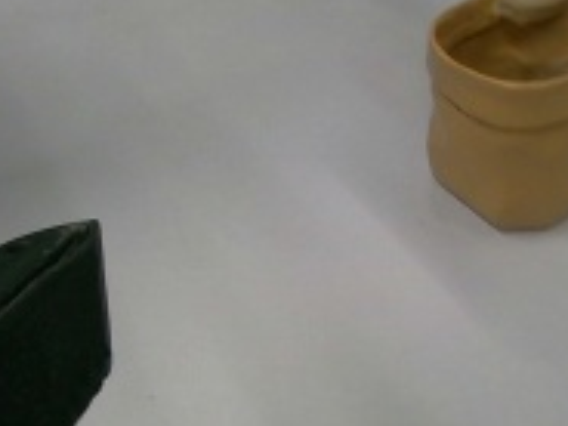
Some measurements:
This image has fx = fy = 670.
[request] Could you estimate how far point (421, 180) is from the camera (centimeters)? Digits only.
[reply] 29.8
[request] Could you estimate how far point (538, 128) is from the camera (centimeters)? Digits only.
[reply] 22.5
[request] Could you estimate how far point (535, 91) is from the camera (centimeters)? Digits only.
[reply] 21.3
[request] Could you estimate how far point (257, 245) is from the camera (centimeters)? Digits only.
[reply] 29.1
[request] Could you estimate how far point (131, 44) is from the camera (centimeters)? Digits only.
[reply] 41.5
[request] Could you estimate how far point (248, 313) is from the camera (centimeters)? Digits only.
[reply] 26.9
